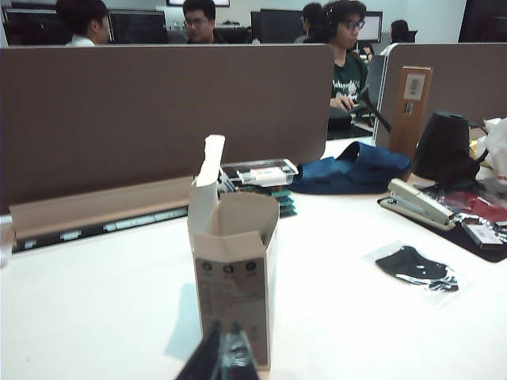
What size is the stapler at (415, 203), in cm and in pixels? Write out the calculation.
Real size ≈ 14.2 cm
Edge pixels: (391, 193), (453, 219)
Size in pixels = √((453 - 391)² + (219 - 193)²) = 67 px
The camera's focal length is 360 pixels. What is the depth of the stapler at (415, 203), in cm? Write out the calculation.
Distance = focal length × real size / size in pixels = 360 × 14.2 / 67 = 76.3 cm
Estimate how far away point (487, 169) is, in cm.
102.7
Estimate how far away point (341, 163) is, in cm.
90.6
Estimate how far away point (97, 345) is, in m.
0.465
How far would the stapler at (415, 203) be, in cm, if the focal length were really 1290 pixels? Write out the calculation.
Distance = focal length × real size / size in pixels = 1290 × 14.2 / 67 = 273.4 cm
